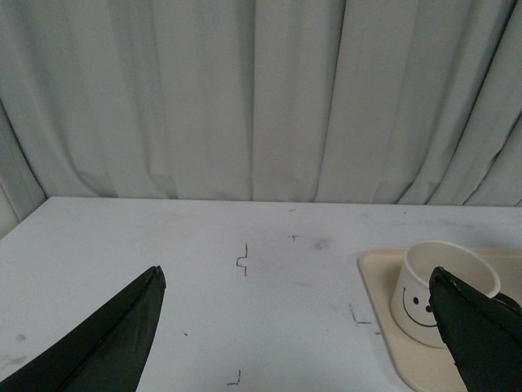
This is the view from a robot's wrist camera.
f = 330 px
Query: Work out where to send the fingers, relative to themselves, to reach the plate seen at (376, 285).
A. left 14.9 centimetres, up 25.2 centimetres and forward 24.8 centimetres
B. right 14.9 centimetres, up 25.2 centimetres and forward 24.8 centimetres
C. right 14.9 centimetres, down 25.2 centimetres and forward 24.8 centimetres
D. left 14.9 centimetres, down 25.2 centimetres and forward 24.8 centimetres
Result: C
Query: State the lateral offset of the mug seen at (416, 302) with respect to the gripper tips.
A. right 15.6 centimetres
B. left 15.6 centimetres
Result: A
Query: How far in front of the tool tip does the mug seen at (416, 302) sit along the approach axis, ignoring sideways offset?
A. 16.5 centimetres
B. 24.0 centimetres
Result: A
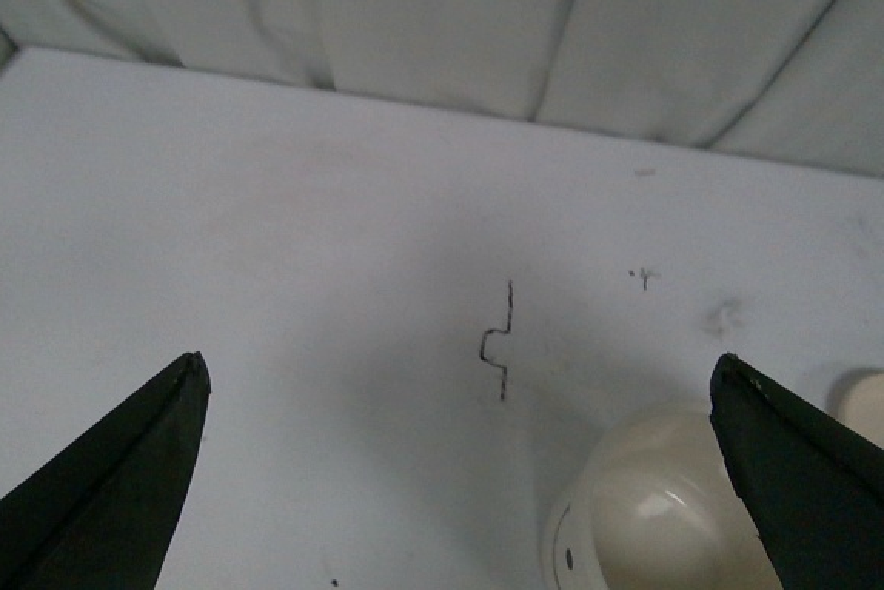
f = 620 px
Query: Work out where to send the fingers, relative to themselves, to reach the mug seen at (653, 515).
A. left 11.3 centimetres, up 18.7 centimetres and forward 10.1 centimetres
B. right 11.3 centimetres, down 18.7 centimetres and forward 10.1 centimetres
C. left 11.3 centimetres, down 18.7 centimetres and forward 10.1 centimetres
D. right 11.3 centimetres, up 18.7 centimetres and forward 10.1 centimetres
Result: B
